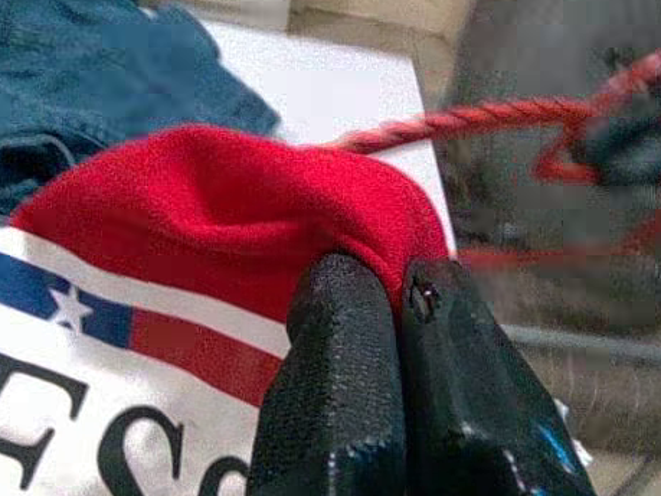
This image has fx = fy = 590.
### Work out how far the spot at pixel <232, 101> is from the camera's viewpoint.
45.1 cm

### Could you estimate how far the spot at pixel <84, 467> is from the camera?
13.1 cm

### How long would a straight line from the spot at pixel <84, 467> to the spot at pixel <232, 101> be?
35.9 cm

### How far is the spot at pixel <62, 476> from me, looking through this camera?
13.0 cm

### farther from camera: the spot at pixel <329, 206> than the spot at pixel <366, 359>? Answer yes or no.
Yes

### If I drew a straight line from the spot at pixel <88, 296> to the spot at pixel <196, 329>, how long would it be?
3.2 cm

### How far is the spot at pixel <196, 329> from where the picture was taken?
13.3 cm

